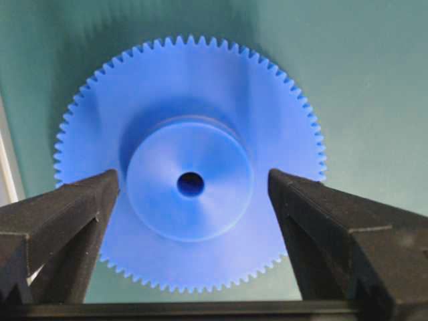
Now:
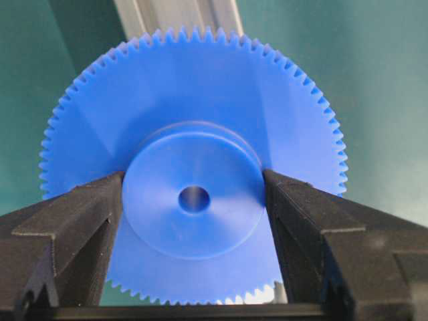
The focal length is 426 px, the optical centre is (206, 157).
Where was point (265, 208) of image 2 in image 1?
moved
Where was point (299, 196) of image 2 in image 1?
on the gripper
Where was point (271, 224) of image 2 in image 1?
on the gripper
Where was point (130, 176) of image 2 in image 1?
moved
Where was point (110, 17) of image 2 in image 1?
out of view
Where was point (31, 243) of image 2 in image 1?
on the gripper
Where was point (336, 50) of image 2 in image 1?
out of view
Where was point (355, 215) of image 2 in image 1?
on the gripper
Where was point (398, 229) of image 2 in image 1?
on the gripper
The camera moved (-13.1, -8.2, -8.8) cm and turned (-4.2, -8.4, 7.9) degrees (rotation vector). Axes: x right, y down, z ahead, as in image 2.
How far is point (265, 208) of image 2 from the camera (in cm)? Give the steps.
Same point in image 1: it moved, so can't triangulate
Depth by eye ≈ 15.5 cm
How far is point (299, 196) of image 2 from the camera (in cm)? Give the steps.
Same point in image 1: it moves with the camera, so can't triangulate
Depth by eye ≈ 12.2 cm
